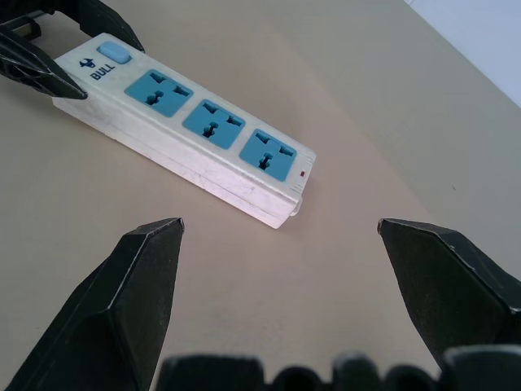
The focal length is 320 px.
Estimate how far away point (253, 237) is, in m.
0.233
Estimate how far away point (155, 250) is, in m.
0.078
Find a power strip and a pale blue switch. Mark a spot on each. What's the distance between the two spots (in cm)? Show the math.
Power strip: pixel (142, 103), depth ≈ 20.7 cm
Pale blue switch: pixel (109, 49), depth ≈ 21.8 cm
Gap in the image plane ≈ 4.9 cm
Depth gap = 21.8 − 20.7 = 1.1 cm
Distance = √(gap in the image plane² + depth gap²) = √(4.9² + 1.1²) = 5.0 cm
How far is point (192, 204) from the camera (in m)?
0.228
